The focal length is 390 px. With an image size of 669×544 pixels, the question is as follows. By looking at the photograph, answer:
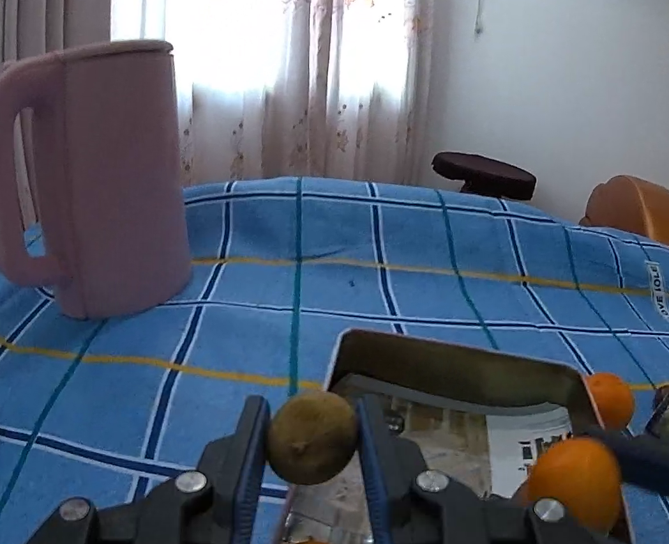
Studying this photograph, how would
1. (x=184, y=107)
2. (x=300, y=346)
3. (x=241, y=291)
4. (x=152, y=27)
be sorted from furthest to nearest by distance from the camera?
(x=184, y=107), (x=152, y=27), (x=241, y=291), (x=300, y=346)

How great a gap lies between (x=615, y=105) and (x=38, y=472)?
2.783 meters

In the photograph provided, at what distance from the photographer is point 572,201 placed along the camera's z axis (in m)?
2.163

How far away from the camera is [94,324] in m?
0.265

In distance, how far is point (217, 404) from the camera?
210 millimetres

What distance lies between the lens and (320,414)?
0.103 meters

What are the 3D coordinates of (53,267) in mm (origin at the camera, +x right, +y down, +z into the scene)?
(-211, -8, 240)

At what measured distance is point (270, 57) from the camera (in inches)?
46.51

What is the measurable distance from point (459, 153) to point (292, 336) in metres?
2.480

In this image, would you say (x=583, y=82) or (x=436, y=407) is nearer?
(x=436, y=407)

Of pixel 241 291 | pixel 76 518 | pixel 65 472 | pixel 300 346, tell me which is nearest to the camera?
pixel 76 518

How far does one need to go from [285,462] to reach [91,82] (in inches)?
10.29

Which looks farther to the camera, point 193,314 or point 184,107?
point 184,107

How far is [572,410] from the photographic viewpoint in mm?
192

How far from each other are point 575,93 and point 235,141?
2.099 m

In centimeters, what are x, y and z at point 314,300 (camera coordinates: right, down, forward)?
(-1.7, 2.3, 32.4)

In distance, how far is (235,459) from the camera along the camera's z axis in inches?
3.26

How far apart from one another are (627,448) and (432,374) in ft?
0.440

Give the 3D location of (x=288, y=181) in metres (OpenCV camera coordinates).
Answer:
(-0.051, -0.101, 0.425)

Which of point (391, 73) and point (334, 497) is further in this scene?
point (391, 73)

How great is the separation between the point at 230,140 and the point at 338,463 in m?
1.192

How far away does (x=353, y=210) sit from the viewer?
40.0cm

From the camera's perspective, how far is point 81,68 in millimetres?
196
